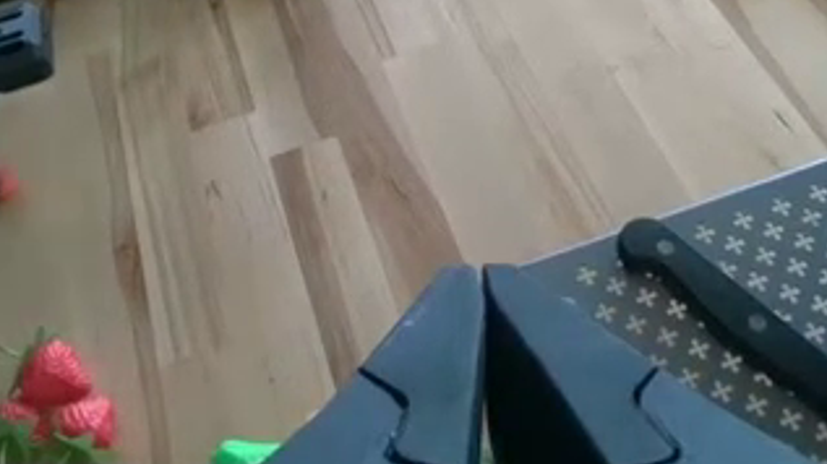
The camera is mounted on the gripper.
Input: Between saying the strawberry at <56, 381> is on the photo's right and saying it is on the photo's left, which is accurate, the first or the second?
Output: the second
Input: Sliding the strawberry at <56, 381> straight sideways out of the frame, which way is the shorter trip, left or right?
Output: left
